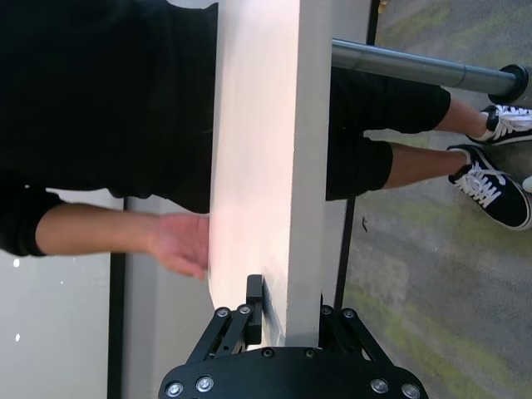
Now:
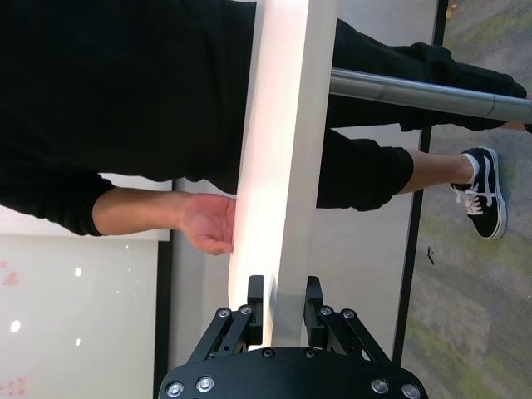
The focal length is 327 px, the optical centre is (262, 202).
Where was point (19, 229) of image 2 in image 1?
out of view
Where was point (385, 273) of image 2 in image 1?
[326, 242]
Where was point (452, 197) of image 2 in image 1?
hidden
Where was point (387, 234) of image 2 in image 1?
[328, 207]
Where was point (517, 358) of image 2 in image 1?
[426, 301]
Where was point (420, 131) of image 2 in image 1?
hidden
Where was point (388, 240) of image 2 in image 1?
[329, 212]
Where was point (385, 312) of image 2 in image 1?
[326, 278]
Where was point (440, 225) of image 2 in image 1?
[372, 197]
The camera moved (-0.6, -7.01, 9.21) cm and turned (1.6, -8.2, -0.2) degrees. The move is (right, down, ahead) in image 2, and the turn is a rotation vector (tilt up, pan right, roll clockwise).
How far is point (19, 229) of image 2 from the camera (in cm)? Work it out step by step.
Match in image 1: out of view, so can't triangulate
Estimated depth: about 113.9 cm
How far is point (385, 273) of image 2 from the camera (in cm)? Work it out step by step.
Match in image 1: (326, 242)
Lens distortion: small
With the camera's turn undone = (326, 242) rotated by (-1.6, 8.2, 0.2) degrees = (377, 253)
Disparity in y = 253 - 273 = -20 px
Pixels from centre = 253 - 202 = 51 px
Depth = (focal length * move down - pixels from centre * move ahead) / disparity = (327 * (-7.01) - 51 * 9.21) / (-20) = (-2292.27 - 469.71) / (-20) = -2761.98 / (-20) = 138.1 cm
